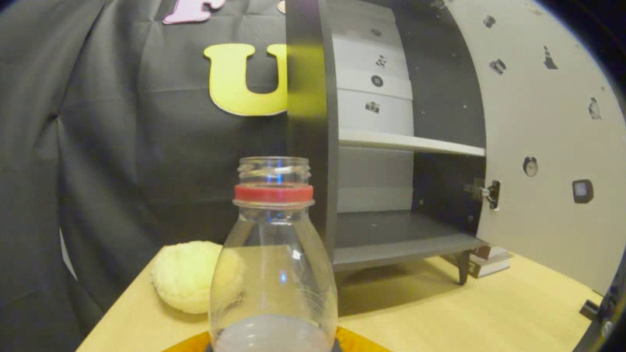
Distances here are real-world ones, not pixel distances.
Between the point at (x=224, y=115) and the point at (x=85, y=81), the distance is 532 mm.
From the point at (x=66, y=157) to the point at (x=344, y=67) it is 919 mm.
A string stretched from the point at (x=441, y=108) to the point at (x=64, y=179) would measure 1140 mm.
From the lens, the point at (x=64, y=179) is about 493 mm away.
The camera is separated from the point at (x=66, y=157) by 494 mm.
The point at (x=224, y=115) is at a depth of 680 mm.
